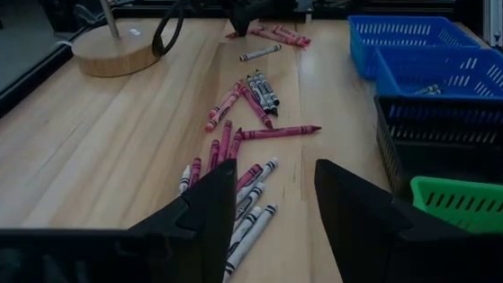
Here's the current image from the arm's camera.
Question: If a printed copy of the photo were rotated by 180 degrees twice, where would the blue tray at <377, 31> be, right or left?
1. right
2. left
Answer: 1

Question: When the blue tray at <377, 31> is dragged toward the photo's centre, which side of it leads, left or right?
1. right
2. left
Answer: 2

